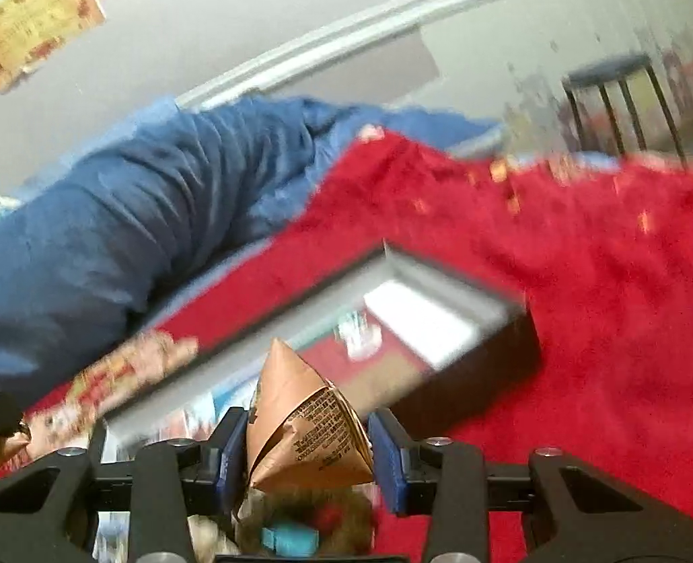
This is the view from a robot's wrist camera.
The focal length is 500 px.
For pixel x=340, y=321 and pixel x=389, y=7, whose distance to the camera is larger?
pixel x=389, y=7
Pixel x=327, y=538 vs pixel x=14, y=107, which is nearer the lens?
pixel x=327, y=538
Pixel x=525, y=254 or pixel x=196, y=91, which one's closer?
pixel x=525, y=254
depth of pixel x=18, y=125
~1.09 m
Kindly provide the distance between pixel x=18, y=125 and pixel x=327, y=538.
~1.34 m
